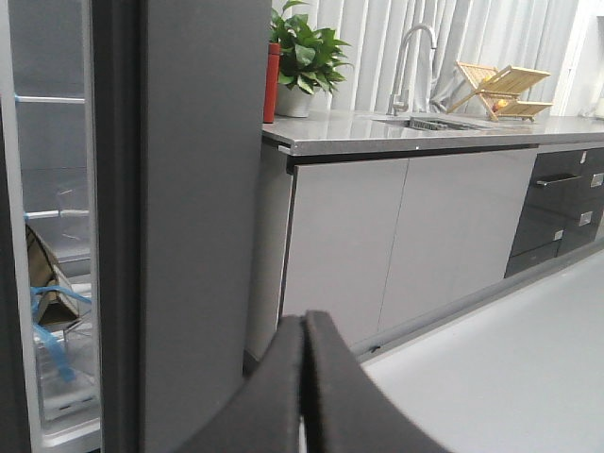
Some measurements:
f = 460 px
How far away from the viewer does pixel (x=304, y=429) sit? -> 9.1 cm
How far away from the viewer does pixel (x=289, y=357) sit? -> 9.0 cm
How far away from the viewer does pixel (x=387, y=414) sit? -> 7.2 cm
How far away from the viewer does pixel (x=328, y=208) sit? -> 106.0 cm
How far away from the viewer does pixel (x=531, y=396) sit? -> 176.7 cm
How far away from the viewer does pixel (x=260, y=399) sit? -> 7.6 cm
